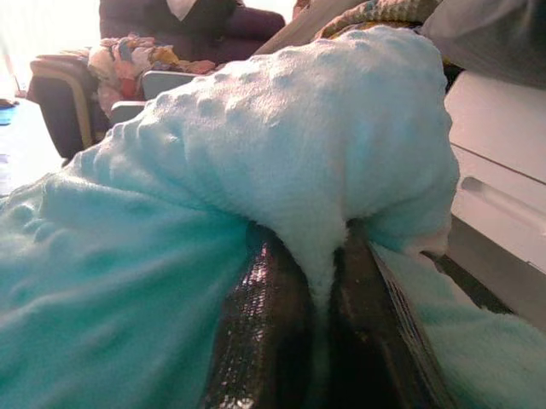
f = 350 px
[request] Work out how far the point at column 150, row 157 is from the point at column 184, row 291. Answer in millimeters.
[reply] 45 mm
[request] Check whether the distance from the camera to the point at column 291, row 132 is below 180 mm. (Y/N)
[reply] Y
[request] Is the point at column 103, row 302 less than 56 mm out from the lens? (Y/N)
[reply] N
